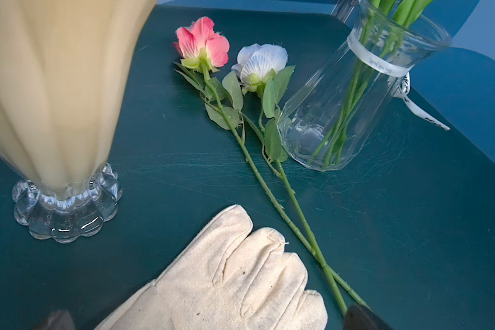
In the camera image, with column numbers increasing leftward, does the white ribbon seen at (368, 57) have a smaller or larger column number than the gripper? smaller
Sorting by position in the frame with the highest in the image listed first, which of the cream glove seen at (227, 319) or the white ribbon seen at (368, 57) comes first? the white ribbon
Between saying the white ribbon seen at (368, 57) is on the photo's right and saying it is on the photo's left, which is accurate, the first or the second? the first
